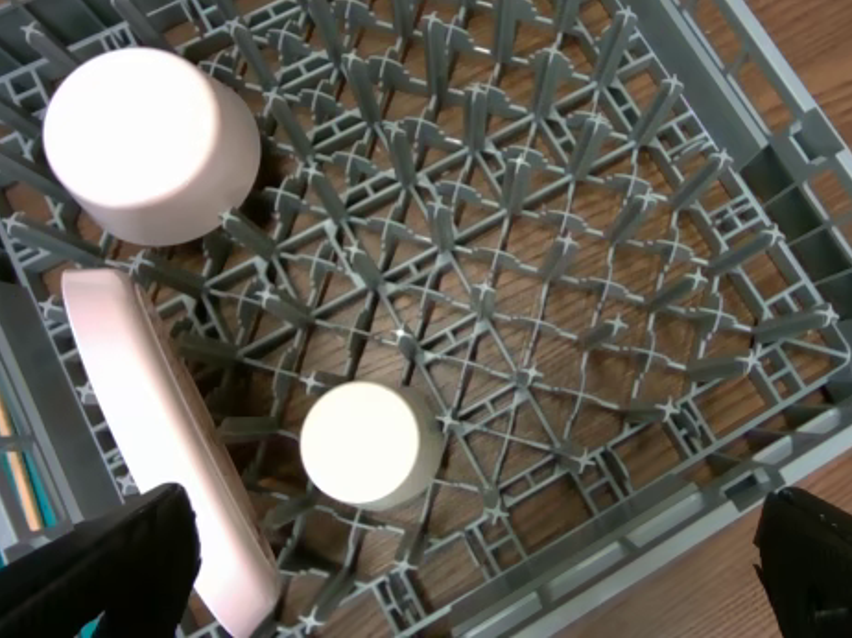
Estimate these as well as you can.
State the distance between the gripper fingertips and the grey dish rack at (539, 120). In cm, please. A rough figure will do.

37

